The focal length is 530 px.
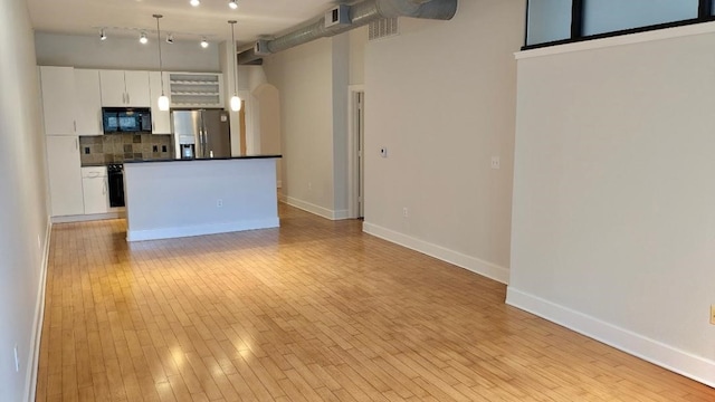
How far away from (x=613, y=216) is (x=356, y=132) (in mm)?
5073

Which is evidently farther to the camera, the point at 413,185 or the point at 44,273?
the point at 413,185

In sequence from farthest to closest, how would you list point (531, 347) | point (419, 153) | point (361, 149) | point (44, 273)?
point (361, 149)
point (419, 153)
point (44, 273)
point (531, 347)

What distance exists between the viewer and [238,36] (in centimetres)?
865

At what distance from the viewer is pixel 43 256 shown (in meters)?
5.46

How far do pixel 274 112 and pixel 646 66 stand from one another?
932 centimetres

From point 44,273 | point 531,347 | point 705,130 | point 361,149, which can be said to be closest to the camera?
point 705,130

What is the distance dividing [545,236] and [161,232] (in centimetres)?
509

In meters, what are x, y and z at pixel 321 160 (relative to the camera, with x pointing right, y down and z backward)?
(-0.59, -0.66, -8.66)

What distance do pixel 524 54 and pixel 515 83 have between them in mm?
622

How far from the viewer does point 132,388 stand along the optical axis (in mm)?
3117

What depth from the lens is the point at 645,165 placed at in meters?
3.40

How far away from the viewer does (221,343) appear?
3.74 meters

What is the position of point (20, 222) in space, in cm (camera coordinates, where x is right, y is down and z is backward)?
(-218, 14, -344)

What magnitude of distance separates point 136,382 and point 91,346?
0.74 meters

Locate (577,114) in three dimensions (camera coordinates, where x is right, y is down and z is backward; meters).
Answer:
(1.57, -0.62, -3.82)

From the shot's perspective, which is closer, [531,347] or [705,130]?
[705,130]

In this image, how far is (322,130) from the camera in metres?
8.51

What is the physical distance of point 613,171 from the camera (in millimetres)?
3594

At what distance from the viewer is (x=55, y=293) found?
4.85m

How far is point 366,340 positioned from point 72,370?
6.29ft

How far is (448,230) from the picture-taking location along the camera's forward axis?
230 inches
